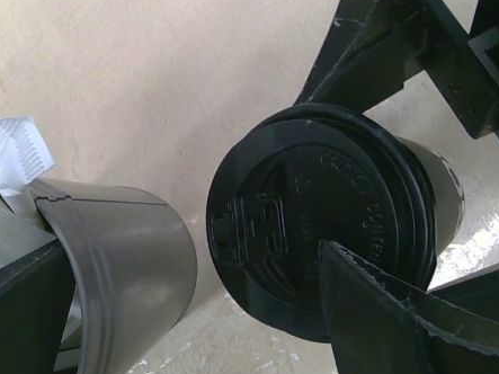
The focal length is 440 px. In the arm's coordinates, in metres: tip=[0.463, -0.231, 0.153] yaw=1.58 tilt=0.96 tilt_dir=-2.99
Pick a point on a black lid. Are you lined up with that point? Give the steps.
Black lid: pixel (318, 174)
Where the gripper would land if lowered vertically: (214, 244)
Error right in the picture ≈ 0.041 m
Error up in the picture ≈ 0.027 m
Picture right, in the arm's axes = (cos(yaw), sin(yaw)) = (cos(1.58), sin(1.58)) = (-0.009, 1.000)
Picture up, in the arm's axes = (-sin(yaw), cos(yaw)) = (-1.000, -0.009)
Move = error right × picture right + error up × picture up = 0.041 × (-0.009, 1.000) + 0.027 × (-1.000, -0.009) = (-0.027, 0.041) m
New position = tip + move = (0.463, -0.231) + (-0.027, 0.041) = (0.436, -0.190) m
Distance to move = √((-0.027)² + 0.041²) = 0.049 m
Lined up (within 0.02 m)? 0.049 ≥ 0.02, so no
